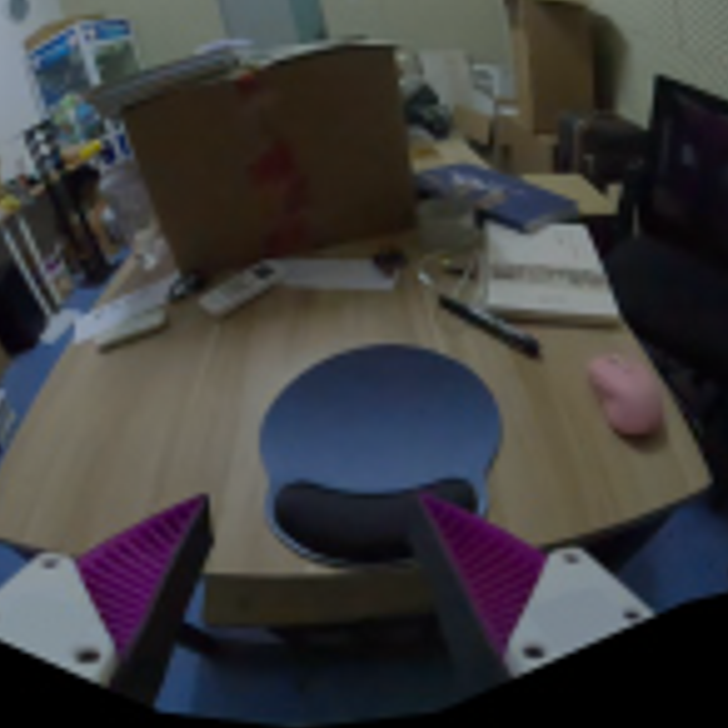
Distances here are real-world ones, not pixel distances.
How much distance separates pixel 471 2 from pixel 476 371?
375.9 cm

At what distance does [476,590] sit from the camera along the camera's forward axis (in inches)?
3.80

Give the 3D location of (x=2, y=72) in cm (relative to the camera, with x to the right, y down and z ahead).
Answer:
(-267.9, -222.8, 182.7)

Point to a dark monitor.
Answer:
(700, 177)

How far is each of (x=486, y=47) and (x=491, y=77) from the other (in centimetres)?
50.6

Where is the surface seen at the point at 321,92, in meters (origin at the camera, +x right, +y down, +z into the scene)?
(-0.049, -0.385, 0.534)

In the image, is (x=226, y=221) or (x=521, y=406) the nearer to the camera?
(x=521, y=406)

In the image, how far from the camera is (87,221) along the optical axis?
245.9cm

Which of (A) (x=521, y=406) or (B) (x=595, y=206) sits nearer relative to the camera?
(A) (x=521, y=406)

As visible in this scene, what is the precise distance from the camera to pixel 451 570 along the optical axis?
0.11 meters

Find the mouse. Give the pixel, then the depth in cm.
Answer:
(625, 391), 36.0 cm

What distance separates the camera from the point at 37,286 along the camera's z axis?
204.3 centimetres

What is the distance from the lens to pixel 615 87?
160.2 cm

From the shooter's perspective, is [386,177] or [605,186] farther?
[605,186]

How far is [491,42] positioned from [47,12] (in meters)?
4.05

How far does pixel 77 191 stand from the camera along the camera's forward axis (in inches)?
93.14

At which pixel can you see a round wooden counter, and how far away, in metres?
(216, 416), 0.454 metres

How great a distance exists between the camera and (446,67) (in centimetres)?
285.2

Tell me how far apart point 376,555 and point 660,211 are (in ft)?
4.55

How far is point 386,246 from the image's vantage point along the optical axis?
0.66 metres

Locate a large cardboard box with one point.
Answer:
(266, 152)
